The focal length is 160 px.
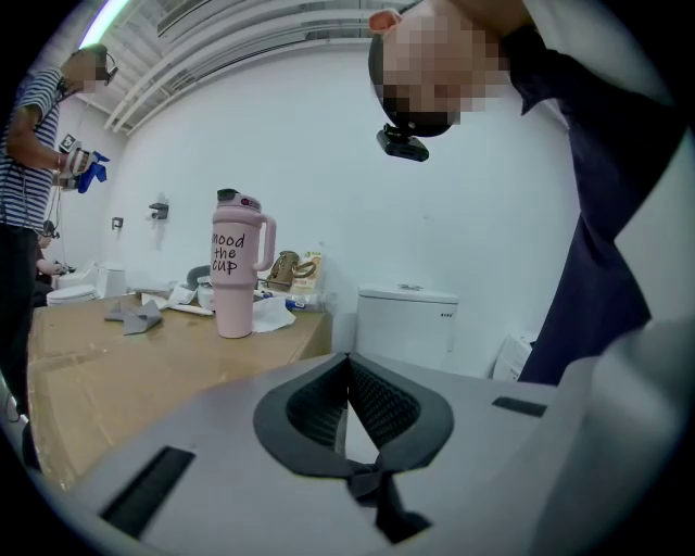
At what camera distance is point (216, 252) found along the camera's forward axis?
0.23 m

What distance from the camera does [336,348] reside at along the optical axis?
761 millimetres

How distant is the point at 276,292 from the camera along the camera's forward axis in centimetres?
49.5

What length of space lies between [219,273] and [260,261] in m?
0.08

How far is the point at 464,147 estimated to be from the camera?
2.159 feet

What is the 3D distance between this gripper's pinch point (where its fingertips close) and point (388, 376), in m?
0.04

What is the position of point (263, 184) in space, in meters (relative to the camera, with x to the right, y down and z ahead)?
(-0.442, -0.487, 0.736)

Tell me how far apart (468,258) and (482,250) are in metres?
0.10

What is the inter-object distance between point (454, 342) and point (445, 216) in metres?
0.63

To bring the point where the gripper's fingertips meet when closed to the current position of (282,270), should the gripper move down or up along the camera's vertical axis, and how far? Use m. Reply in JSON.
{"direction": "up", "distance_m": 0.075}

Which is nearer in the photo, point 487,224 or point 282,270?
point 282,270

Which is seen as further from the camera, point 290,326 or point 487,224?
point 487,224

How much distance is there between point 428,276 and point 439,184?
0.46 metres

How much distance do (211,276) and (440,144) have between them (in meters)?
1.11

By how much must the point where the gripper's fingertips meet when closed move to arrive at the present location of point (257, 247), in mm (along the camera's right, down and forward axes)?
(-173, -108, 168)

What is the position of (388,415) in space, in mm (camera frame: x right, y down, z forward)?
(20, 70, 67)

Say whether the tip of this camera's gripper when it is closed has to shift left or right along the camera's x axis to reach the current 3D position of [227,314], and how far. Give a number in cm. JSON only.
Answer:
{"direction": "left", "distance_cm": 22.2}

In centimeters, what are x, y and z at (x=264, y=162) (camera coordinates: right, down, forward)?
(-45.3, -62.3, 72.8)

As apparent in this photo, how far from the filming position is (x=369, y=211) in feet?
2.35

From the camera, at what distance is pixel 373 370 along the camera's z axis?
0.269 feet

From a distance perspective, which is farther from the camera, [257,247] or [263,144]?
[263,144]

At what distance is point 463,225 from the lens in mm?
689

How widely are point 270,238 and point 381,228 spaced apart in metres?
0.55

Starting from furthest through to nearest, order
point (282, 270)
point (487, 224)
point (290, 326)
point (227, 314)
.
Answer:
point (487, 224) → point (282, 270) → point (290, 326) → point (227, 314)

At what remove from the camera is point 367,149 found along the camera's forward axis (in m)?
0.69

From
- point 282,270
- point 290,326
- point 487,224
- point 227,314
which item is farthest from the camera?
point 487,224

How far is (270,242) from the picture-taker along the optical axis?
27.2 cm
